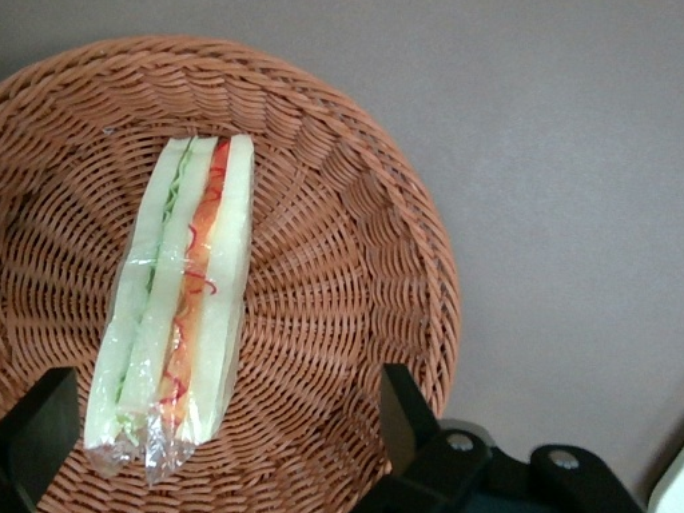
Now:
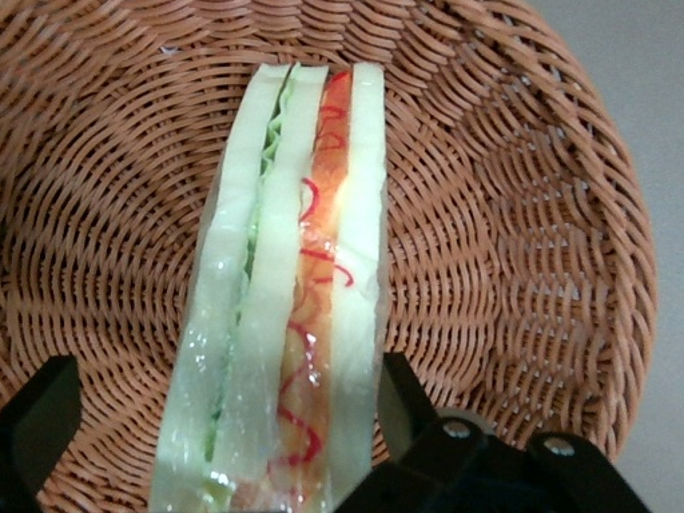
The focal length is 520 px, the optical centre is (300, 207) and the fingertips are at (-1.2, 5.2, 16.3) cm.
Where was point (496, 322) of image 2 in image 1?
[370, 311]
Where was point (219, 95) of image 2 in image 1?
[146, 161]
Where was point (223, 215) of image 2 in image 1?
[135, 253]
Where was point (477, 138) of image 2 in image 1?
[334, 177]
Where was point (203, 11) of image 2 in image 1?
[126, 105]
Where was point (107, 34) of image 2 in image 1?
[61, 127]
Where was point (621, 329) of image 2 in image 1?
[433, 311]
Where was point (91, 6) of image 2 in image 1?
[46, 112]
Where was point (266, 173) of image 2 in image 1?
[165, 221]
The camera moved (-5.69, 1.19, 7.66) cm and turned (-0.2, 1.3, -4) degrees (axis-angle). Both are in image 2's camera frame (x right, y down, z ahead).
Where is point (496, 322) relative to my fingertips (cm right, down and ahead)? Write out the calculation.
Same point in image 1: (370, 311)
Lens distortion: small
Without the rotation = (370, 311) rotated by (0.2, -1.3, 4) degrees = (351, 313)
Shift in x = 351 − 496 = -145 px
Pixels from centre = 351 − 300 = 51 px
Depth = (focal length × move right − pixels from centre × move ahead) ÷ shift = (520 × (-5.69) − 51 × 7.66) ÷ (-145) = (-2958.8 − 390.66) ÷ (-145) = -3349.46 ÷ (-145) = 23.1 cm
Right of the camera = (x − centre x) × depth ÷ focal length = (496 − 300) × 23.1 ÷ 520 = 8.7 cm
Down from the camera = (y − centre y) × depth ÷ focal length = (322 − 207) × 23.1 ÷ 520 = 5.1 cm
Offset = (right, down, depth) − fingertips = (8.7, 5.1, 23.1) − (-1.2, 5.2, 16.3) = (9.9, -0.1, 6.8) cm
Between the fingers? no
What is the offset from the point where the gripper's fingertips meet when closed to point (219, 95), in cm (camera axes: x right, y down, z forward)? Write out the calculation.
Same point in image 1: (146, 161)
Lens distortion: small
Without the rotation = (146, 161) rotated by (0.2, -1.3, 4) degrees = (137, 148)
Shift in x = 137 − 219 = -82 px
Pixels from centre = 137 − 300 = -163 px
Depth = (focal length × move right − pixels from centre × move ahead) ÷ shift = (520 × (-5.69) − (-163) × 7.66) ÷ (-82) = (-2958.8 − (-1248.58)) ÷ (-82) = -1710.22 ÷ (-82) = 20.9 cm
Right of the camera = (x − centre x) × depth ÷ focal length = (219 − 300) × 20.9 ÷ 520 = -3.3 cm
Down from the camera = (y − centre y) × depth ÷ focal length = (95 − 207) × 20.9 ÷ 520 = -4.5 cm
Offset = (right, down, depth) − fingertips = (-3.3, -4.5, 20.9) − (-1.2, 5.2, 16.3) = (-2.1, -9.7, 4.6) cm
Between the fingers? no
